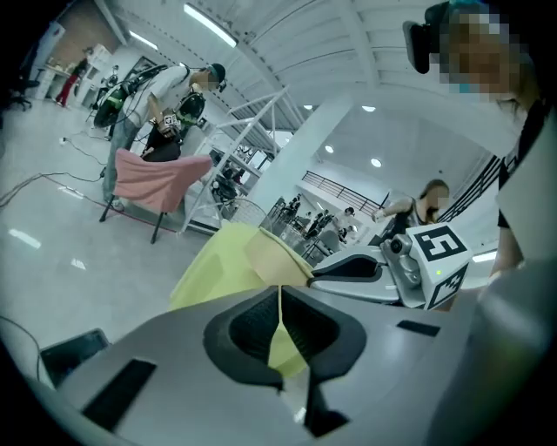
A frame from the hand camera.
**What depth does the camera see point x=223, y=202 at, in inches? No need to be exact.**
Roughly 54 inches.

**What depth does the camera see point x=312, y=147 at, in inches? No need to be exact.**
Roughly 56 inches.

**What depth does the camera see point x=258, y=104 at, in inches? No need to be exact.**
Roughly 59 inches.

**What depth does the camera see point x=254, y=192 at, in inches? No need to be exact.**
Roughly 57 inches.

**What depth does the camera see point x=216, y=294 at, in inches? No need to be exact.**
Roughly 11 inches.

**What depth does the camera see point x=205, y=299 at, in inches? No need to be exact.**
Roughly 11 inches.

